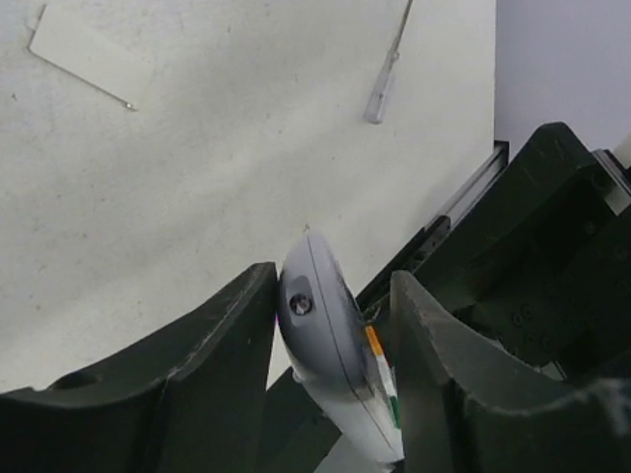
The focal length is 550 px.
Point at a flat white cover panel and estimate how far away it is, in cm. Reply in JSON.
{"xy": [81, 55], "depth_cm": 25.3}
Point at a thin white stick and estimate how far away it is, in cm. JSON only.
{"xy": [386, 63], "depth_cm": 48.8}
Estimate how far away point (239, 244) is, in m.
0.373
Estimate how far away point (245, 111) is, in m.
0.354
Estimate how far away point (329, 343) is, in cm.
13.2
